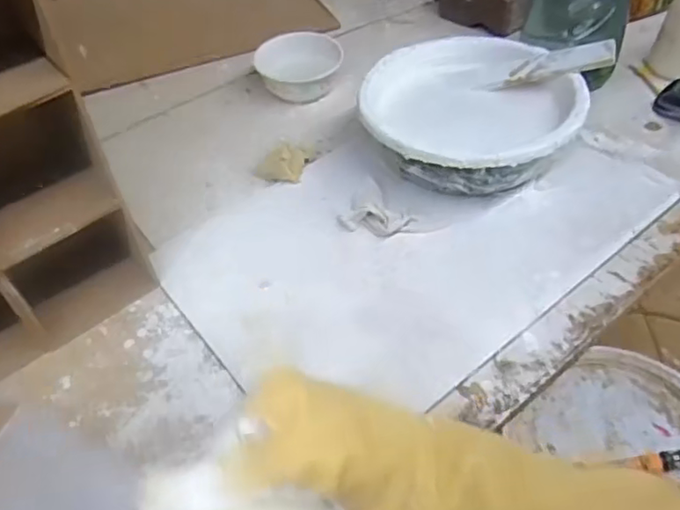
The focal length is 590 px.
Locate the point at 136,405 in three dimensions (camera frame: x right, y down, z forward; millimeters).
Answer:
(-165, 123, 473)

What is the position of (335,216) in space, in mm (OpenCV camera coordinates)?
(-5, -39, 593)

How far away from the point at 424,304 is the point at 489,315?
0.056 metres

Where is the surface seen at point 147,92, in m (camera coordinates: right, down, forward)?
(-0.258, -0.217, 0.770)

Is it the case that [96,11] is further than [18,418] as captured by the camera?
Yes

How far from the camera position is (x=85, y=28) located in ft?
2.993

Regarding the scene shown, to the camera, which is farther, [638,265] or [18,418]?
[638,265]

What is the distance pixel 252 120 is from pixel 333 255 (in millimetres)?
270

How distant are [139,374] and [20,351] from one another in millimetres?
116

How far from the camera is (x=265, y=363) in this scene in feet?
1.607

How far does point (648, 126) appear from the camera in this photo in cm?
68.7

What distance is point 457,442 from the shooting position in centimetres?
30.6

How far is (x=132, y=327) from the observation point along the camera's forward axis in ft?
1.726

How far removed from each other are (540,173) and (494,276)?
14.9 cm

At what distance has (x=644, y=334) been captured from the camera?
3.753ft

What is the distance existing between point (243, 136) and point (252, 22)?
331 millimetres

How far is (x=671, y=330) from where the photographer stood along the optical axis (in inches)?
49.22

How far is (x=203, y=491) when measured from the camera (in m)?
0.252

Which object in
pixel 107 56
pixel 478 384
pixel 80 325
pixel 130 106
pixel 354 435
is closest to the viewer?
pixel 354 435

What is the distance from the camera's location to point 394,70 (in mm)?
650

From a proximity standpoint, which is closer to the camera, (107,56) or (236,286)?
(236,286)

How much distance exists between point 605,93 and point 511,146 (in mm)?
275

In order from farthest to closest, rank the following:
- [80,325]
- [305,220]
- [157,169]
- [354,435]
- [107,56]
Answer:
[107,56], [157,169], [305,220], [80,325], [354,435]
